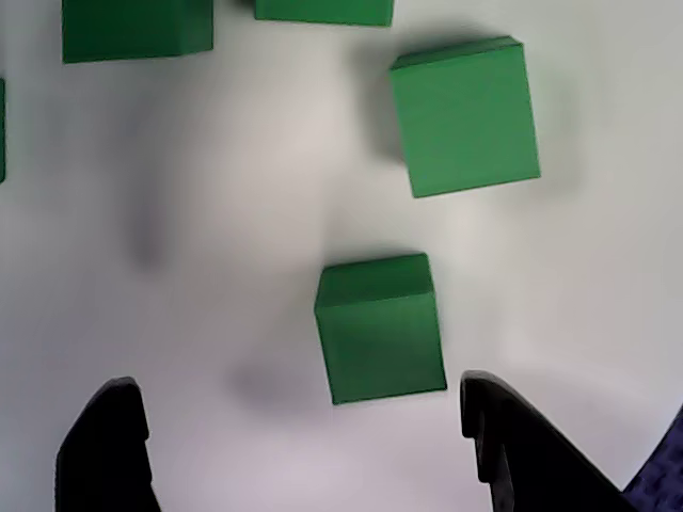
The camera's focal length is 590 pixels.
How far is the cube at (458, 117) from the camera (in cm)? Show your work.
Actual size: about 2.0 cm
Edge pixels: (400, 127), (531, 105)
Apparent size = sqrt((531 - 400)^2 + (127 - 105)^2) = 133 px
Distance = focal length * actual size / apparent size = 590 * 2.0 / 133 = 8.9 cm
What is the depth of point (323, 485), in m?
0.128
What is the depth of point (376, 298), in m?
0.097
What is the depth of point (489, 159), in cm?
8.7
